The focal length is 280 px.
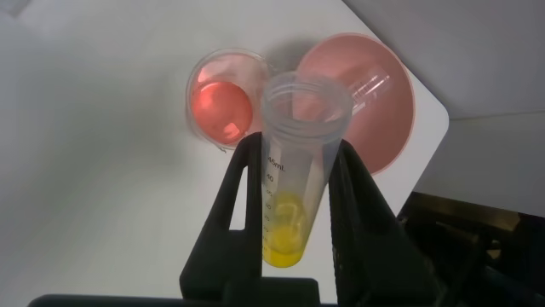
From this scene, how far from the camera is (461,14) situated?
0.282m

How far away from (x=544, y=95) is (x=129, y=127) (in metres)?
0.463

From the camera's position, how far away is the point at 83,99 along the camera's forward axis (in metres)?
0.277

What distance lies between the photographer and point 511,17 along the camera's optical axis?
0.258m

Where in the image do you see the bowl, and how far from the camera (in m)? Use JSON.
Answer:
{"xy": [385, 128], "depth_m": 0.328}

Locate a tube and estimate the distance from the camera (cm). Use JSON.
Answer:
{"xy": [373, 83], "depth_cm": 32.4}

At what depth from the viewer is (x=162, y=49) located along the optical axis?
0.971ft

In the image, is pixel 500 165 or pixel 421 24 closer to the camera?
pixel 421 24

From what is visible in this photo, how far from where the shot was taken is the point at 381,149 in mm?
321

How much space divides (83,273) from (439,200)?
1.113 meters

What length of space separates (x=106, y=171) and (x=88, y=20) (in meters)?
0.154

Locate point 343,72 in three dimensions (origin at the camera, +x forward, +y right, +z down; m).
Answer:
(0.330, 0.087, -0.100)

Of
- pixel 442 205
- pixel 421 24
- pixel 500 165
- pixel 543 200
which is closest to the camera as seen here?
pixel 421 24

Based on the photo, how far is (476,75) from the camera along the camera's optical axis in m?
0.340

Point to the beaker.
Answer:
(222, 97)

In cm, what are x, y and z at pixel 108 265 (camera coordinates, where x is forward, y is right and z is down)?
(28.9, -17.1, 11.5)

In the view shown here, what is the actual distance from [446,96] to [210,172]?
1.167 ft

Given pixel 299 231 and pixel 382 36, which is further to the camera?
pixel 382 36

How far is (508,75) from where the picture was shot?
0.314m

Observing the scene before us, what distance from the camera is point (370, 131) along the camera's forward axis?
342 mm
